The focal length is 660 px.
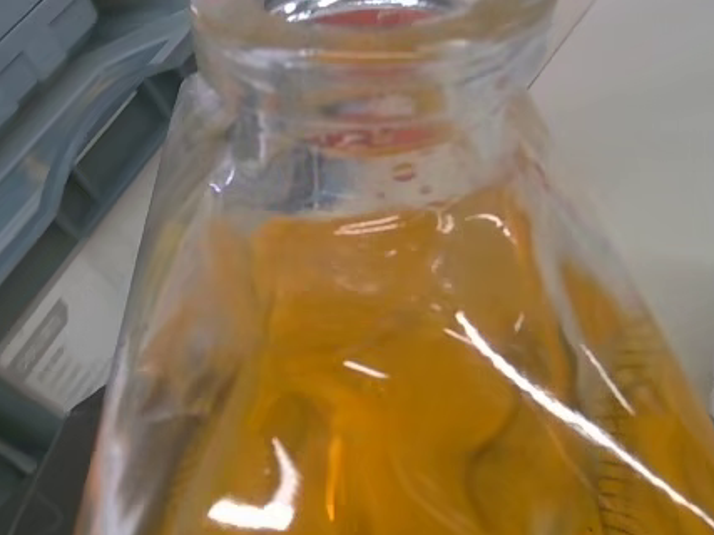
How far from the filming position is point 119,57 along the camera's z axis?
211 mm

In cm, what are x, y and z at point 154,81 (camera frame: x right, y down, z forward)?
(-5.9, -5.4, 19.1)

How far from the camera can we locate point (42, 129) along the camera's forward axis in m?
0.20

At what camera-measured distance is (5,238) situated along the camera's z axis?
0.16m

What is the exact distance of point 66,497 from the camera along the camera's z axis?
5.9 cm

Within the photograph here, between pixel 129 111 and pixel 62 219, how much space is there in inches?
1.48

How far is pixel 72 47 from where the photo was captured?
0.726 ft

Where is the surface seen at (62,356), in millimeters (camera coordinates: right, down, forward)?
(-81, 25, 175)

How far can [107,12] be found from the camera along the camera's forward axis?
24.0 cm

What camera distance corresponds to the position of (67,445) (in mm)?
64

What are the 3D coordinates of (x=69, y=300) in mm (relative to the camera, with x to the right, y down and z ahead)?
(-79, 9, 175)

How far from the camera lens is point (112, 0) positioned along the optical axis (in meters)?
0.24

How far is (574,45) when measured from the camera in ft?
0.94
